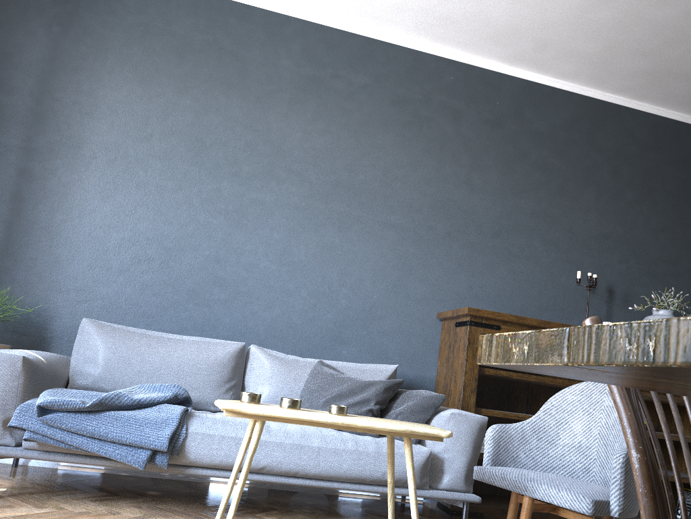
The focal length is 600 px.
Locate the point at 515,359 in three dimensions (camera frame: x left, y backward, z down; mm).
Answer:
(-152, -534, 80)

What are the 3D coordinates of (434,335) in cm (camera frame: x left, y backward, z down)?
(-57, -384, 43)

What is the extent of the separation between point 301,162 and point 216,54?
861 mm

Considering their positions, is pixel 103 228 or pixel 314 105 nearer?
pixel 103 228

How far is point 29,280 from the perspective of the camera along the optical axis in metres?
3.32

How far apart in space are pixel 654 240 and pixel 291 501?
3.15 metres

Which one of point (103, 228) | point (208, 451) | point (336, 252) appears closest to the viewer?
point (208, 451)

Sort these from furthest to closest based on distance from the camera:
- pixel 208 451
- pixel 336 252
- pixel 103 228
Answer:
pixel 336 252, pixel 103 228, pixel 208 451

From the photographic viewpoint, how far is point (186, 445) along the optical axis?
249 centimetres

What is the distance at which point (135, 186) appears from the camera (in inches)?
139

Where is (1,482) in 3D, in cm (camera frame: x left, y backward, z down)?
(157, -273, 97)

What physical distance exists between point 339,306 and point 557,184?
1.82 m

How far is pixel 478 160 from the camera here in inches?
162

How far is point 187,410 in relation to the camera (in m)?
2.73

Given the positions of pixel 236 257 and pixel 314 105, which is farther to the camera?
pixel 314 105

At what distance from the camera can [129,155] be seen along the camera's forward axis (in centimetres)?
355

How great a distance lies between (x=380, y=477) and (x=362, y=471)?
0.31 ft

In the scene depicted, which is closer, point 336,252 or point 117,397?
point 117,397

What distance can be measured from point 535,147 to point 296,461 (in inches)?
111

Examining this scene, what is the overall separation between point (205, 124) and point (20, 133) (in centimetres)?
104

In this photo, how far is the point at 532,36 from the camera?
3882 millimetres

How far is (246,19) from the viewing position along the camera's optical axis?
3.85 meters

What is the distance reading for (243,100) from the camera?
3.77 meters
